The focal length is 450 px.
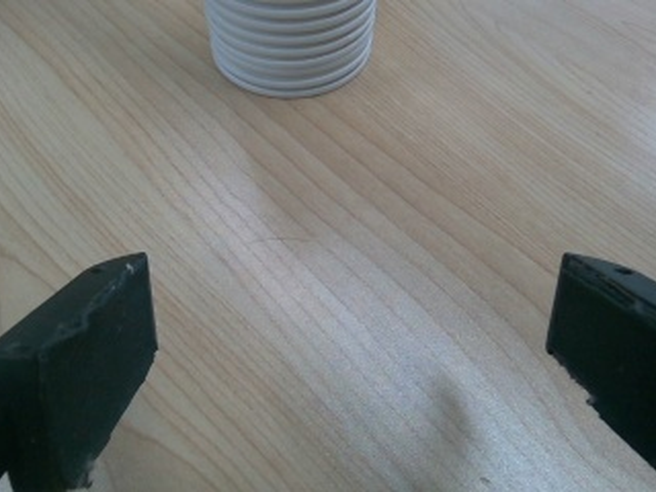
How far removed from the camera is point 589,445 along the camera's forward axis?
4.96 inches

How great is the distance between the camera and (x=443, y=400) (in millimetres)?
131

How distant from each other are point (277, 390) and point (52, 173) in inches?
4.75

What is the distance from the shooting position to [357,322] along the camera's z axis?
0.463ft

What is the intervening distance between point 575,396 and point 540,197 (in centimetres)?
7.2

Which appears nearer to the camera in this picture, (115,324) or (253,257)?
(115,324)

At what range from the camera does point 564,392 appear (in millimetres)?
133

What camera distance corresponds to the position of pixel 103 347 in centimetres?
7.3

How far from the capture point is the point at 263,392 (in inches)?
5.10

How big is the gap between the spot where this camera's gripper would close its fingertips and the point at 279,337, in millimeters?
39

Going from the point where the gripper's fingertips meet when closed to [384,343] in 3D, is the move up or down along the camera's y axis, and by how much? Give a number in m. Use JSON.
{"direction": "down", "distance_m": 0.024}

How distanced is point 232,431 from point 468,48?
0.19 metres

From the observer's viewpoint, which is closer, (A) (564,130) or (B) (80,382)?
(B) (80,382)

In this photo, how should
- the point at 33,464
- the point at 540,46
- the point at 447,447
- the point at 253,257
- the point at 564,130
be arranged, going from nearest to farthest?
the point at 33,464 < the point at 447,447 < the point at 253,257 < the point at 564,130 < the point at 540,46

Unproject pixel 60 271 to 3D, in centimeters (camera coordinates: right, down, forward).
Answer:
(-9.0, 0.9, 14.6)

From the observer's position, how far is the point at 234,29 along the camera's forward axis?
0.553 feet

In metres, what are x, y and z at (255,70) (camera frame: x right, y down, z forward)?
(-0.030, -0.071, 0.180)

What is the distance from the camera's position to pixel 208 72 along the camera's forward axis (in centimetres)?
19.6

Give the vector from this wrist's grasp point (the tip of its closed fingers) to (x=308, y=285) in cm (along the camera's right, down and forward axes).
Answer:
(-1.1, 0.7, 3.4)

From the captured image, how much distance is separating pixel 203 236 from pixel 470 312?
0.305 ft

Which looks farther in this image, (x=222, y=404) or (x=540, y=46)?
(x=540, y=46)

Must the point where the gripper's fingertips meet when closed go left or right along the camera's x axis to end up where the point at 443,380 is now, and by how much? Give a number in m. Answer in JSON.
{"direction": "right", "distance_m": 0.030}

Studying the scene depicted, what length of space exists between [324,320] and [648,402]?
8.6 cm

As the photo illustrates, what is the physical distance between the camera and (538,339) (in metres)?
0.14

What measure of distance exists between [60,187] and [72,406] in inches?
4.94

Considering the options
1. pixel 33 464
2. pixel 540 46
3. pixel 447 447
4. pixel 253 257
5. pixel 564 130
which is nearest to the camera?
pixel 33 464

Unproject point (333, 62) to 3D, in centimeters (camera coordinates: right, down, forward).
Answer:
(0.2, -7.5, 18.1)
